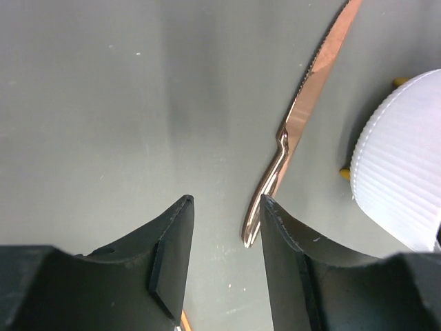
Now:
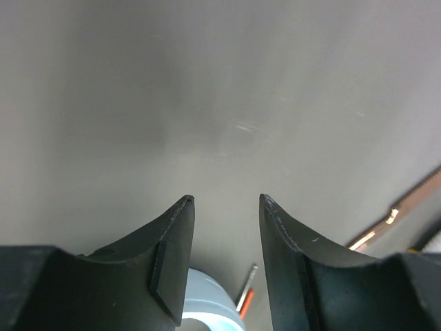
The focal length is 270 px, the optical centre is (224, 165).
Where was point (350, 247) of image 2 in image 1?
[258, 198]
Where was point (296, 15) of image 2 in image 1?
out of view
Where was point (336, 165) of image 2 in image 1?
[161, 122]
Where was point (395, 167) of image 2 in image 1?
[246, 92]
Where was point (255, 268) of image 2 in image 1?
hidden
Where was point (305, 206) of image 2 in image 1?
[160, 179]
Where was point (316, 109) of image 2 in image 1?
[74, 73]
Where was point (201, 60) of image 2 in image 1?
out of view
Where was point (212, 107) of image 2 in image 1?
out of view
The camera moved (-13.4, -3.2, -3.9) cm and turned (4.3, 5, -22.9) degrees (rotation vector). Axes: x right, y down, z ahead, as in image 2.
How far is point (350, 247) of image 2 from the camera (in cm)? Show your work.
Match in image 1: (258, 198)
Lens distortion: small
Corrected for the turn = (258, 198) rotated by (-4.3, -5, 22.9) degrees = (216, 224)
Shift in x = 216 - 350 = -134 px
Pixels from centre = 216 - 224 = -8 px
Depth = (focal length · move right - pixels from centre · move ahead) / shift = (270 · (-13.4) - (-8) · (-3.9)) / (-134) = (-3618 - 31.2) / (-134) = -3649.2 / (-134) = 27.2 cm
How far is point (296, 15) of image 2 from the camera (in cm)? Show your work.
Match in image 1: out of view, so can't triangulate
Depth by eye ≈ 15.0 cm
